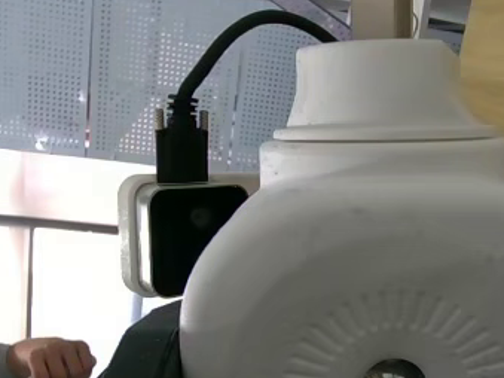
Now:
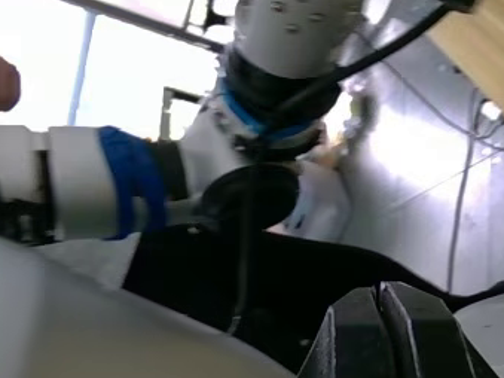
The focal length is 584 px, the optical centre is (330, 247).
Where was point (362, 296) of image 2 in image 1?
on the gripper
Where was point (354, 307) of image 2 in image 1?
on the gripper
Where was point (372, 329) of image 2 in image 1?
on the gripper
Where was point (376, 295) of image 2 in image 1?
on the gripper
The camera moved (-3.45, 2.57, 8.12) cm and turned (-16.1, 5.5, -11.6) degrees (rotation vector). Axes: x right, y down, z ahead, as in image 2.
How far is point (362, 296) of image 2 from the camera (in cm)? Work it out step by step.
Match in image 1: it moves with the camera, so can't triangulate
Depth ≈ 9.1 cm
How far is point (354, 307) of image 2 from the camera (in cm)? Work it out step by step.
Match in image 1: it moves with the camera, so can't triangulate
Depth ≈ 8.5 cm
